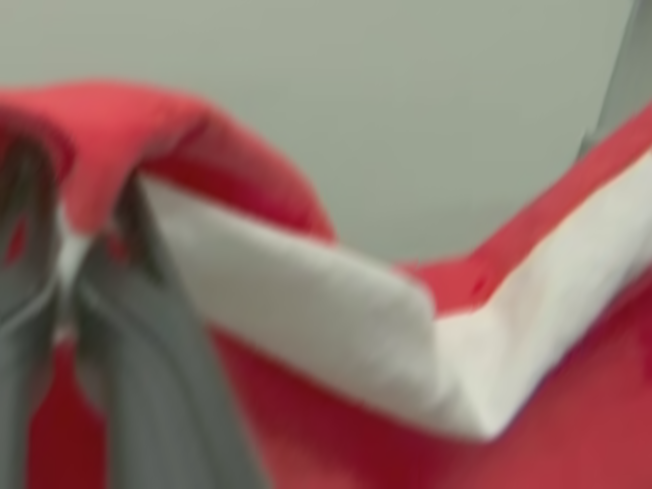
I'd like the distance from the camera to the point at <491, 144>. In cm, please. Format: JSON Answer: {"answer_cm": 115.2}
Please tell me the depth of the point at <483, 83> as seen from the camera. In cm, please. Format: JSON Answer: {"answer_cm": 108.5}
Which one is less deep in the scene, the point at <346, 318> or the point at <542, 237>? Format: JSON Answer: {"answer": "point at <346, 318>"}
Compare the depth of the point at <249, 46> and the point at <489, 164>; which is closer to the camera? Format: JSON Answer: {"answer": "point at <249, 46>"}
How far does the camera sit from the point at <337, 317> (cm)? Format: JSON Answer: {"answer_cm": 15.0}
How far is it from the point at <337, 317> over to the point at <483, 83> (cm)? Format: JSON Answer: {"answer_cm": 97.5}
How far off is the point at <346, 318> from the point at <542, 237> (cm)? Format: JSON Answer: {"answer_cm": 8.0}
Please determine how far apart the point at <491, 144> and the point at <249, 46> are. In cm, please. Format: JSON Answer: {"answer_cm": 44.0}
